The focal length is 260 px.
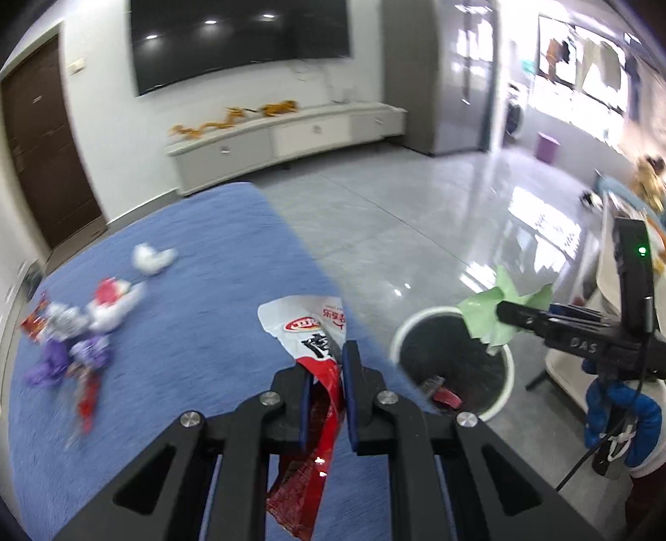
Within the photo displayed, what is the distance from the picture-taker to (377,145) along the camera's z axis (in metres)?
2.11

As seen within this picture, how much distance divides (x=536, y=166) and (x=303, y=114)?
258.0cm

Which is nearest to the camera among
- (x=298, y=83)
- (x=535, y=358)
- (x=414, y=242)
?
(x=535, y=358)

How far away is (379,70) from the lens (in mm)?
1738

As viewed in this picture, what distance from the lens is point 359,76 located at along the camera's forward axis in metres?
1.69

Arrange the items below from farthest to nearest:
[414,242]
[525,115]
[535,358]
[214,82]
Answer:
1. [525,115]
2. [214,82]
3. [414,242]
4. [535,358]

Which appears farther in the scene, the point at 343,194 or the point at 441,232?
the point at 343,194

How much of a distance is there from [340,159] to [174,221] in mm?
1667

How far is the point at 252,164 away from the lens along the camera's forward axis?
1.46 m

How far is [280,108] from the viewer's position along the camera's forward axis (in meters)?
1.45

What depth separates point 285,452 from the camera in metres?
0.06

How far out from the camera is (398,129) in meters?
1.90

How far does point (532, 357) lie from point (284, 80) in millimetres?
2037

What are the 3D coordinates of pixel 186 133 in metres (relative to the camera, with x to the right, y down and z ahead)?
(-0.863, -0.821, 1.217)

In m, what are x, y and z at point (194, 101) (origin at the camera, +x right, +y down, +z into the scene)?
(-0.849, -1.059, 1.200)

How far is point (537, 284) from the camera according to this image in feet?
2.78

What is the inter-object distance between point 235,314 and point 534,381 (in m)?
0.78

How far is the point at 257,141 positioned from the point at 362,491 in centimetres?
162.8

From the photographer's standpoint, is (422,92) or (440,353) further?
(422,92)

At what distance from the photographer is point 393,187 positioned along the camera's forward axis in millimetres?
1453

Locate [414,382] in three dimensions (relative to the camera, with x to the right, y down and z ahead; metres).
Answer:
(0.194, 0.263, 0.553)

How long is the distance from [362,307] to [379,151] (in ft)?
5.34

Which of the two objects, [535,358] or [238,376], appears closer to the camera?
[238,376]
